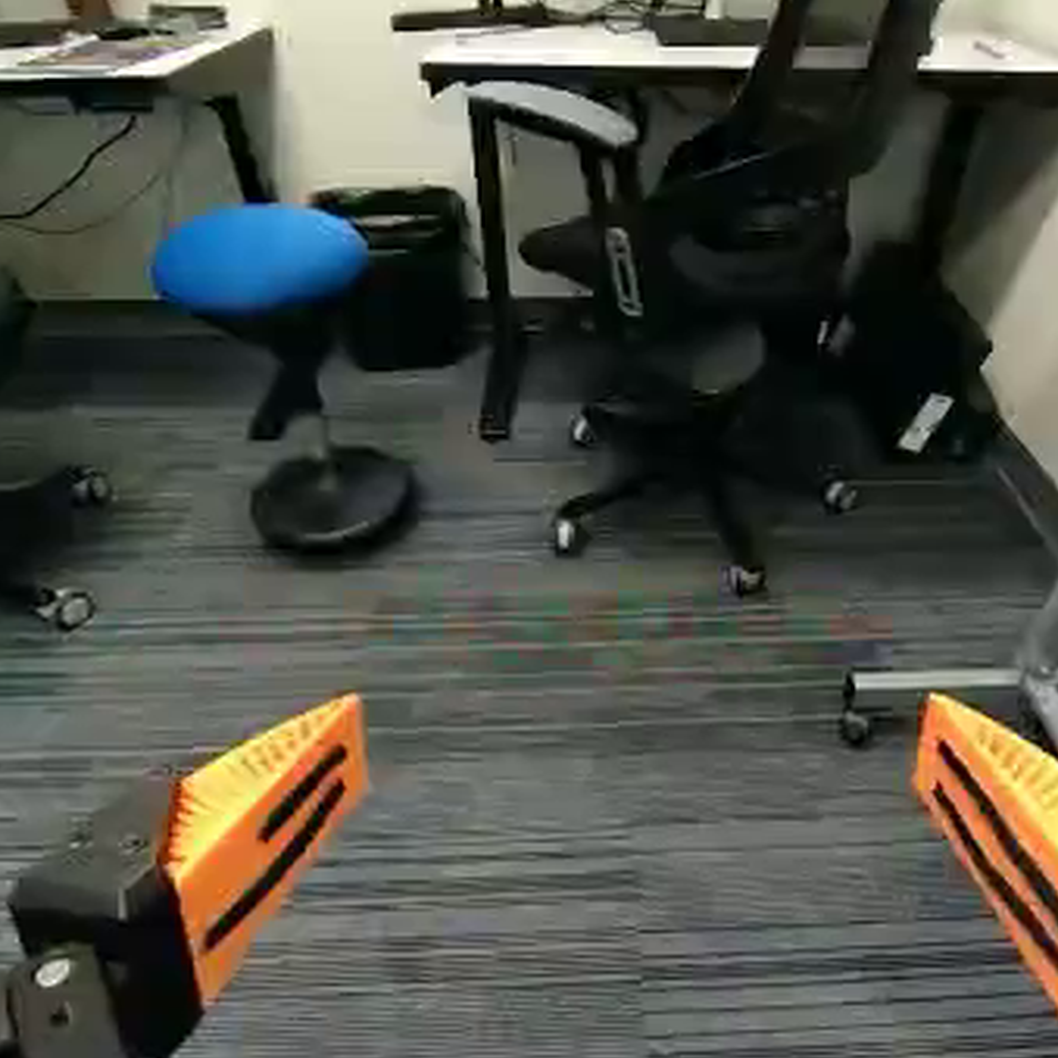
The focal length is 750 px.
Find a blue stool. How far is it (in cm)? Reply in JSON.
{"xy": [329, 491], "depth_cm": 146.6}
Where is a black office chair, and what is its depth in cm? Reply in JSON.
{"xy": [722, 279], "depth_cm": 110.2}
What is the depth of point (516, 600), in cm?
136.9
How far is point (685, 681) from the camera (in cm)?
123.4
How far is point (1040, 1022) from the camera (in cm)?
86.5
